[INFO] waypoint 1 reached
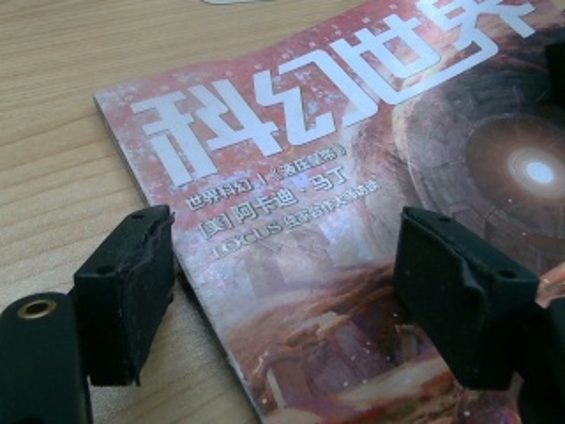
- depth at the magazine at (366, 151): 127 mm
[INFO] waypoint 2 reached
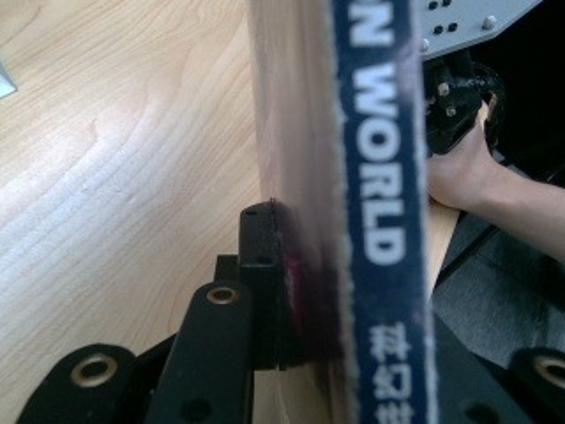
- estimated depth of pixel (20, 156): 217 mm
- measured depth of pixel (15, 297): 187 mm
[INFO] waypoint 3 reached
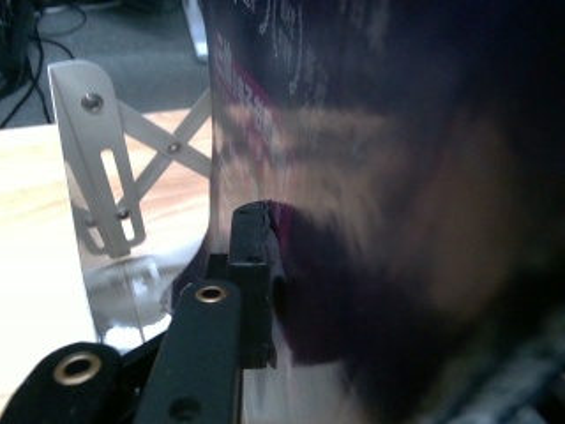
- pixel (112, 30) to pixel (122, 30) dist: 42 mm
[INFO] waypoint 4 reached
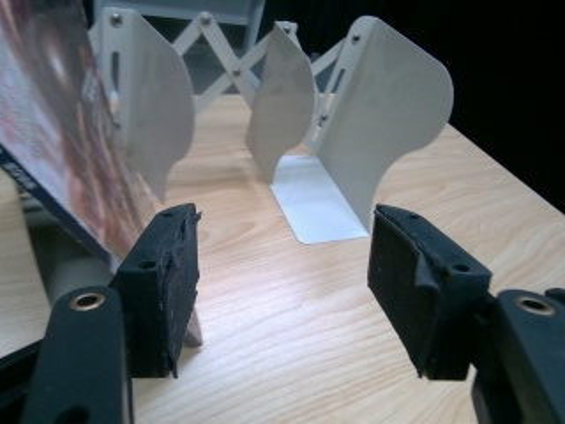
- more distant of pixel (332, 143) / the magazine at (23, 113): Pixel (332, 143)
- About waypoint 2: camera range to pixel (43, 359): 182 mm
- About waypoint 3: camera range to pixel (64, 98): 163 mm
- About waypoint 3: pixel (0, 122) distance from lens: 1124 mm
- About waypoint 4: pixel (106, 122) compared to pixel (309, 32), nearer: Pixel (106, 122)
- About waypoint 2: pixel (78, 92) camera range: 250 mm
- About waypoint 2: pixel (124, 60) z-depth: 276 mm
